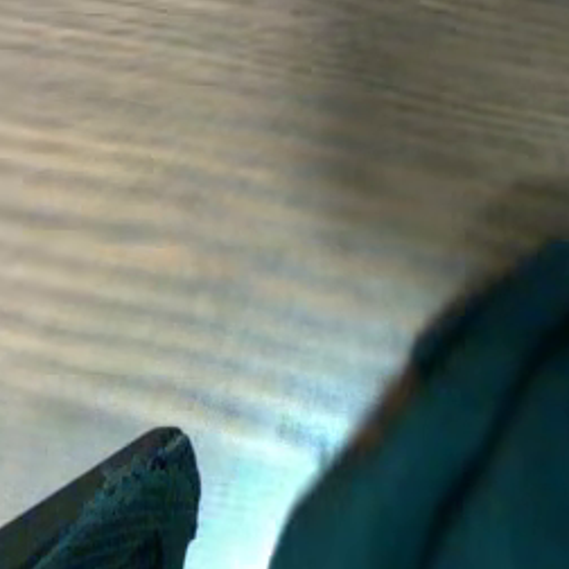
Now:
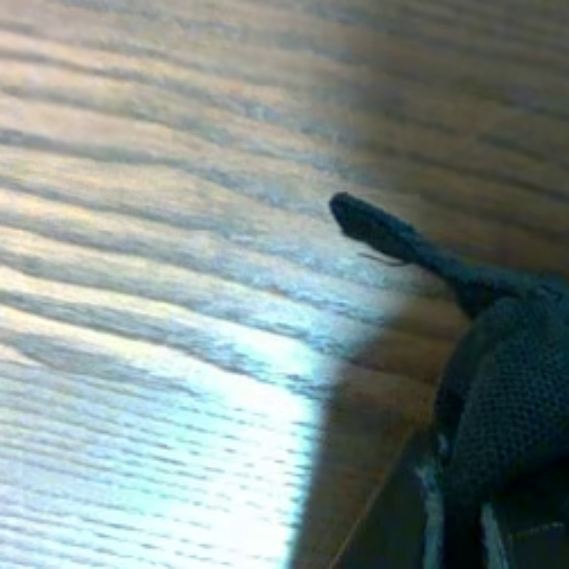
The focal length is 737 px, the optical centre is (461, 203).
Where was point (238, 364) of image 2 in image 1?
[232, 405]
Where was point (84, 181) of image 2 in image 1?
[100, 251]
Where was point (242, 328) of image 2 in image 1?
[240, 373]
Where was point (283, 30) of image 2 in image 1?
[271, 118]
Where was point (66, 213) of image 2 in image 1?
[83, 279]
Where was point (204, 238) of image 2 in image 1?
[205, 297]
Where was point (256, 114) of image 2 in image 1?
[249, 189]
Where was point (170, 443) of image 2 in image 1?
hidden
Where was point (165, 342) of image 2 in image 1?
[170, 390]
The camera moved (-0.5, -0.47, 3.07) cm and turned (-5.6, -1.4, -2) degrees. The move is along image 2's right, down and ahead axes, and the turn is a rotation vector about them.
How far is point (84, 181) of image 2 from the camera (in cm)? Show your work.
In image 1: (100, 251)
Lens distortion: small
Corrected for the turn = (100, 251) rotated by (5.6, 1.4, 2) degrees = (122, 167)
Shift in x = 122 - 84 = 38 px
Pixels from centre = 122 - 461 = -339 px
Depth = (focal length · move right - pixels from centre · move ahead) / shift = (737 · (-0.5) - (-339) · 3.07) / 38 = (-368.5 - (-1040.73)) / 38 = 672.23 / 38 = 17.7 cm
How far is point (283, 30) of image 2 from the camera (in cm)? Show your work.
In image 1: (271, 118)
Lens distortion: small
Corrected for the turn = (271, 118) rotated by (5.6, 1.4, 2) degrees = (291, 38)
Shift in x = 291 - 283 = 8 px, too small to triangulate
Estimated depth ≈ 18.1 cm
